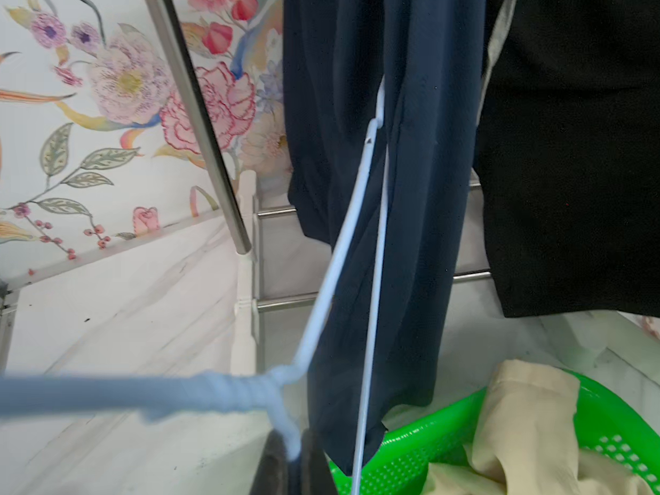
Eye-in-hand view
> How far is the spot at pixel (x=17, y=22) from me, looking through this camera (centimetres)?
38.5
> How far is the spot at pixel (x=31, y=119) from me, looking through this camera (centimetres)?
44.9
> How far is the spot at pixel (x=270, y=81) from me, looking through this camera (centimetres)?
56.7
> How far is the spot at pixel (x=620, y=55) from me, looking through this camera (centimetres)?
27.9
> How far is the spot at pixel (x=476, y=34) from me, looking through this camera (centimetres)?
17.5
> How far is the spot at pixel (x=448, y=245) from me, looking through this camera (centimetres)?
26.5
